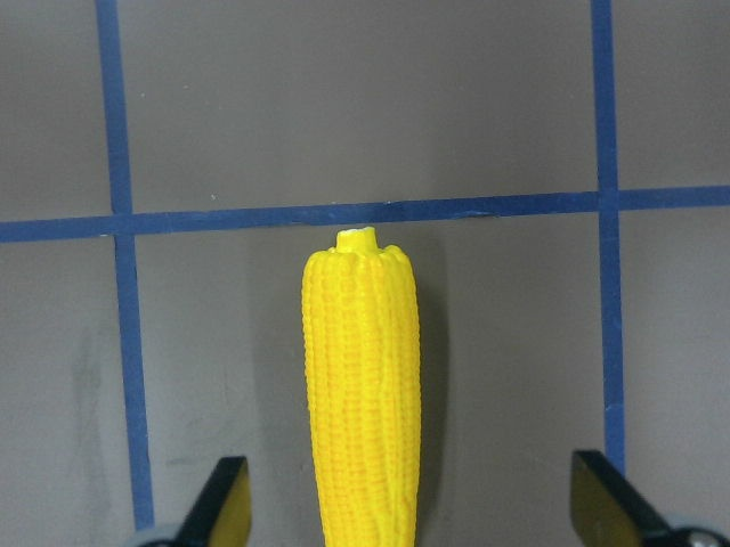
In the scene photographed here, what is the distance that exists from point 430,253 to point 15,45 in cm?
22.0

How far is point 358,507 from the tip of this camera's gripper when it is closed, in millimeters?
75

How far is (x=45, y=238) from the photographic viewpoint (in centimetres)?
25.4

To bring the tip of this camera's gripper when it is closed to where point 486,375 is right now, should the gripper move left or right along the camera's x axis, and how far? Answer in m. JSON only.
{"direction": "right", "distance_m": 0.047}

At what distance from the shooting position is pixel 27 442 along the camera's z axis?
26.1cm

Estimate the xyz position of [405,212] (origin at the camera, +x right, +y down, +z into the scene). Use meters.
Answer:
(0.019, -0.030, 0.255)

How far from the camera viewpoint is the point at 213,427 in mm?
262

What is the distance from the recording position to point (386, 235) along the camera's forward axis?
25.6 centimetres

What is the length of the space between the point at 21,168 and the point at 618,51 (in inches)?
11.45

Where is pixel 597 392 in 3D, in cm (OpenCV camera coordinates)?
(11.4, 5.8, 26.3)

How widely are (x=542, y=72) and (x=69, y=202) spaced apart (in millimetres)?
235

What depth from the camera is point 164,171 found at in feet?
0.830

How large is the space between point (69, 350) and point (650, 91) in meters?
0.308

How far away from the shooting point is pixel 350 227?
0.256 meters

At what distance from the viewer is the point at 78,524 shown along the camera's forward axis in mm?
264

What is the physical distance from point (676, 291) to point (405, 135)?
0.153 meters

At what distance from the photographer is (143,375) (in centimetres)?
25.9

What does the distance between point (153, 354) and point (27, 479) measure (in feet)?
0.295

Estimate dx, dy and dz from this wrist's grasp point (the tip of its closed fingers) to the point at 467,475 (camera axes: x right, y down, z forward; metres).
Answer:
(0.038, 0.042, 0.104)

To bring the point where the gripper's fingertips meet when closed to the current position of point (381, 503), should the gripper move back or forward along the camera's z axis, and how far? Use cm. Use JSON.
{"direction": "forward", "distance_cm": 6.2}

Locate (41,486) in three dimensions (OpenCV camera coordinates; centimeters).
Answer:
(-16.2, 10.5, 26.2)

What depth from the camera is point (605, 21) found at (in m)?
0.251
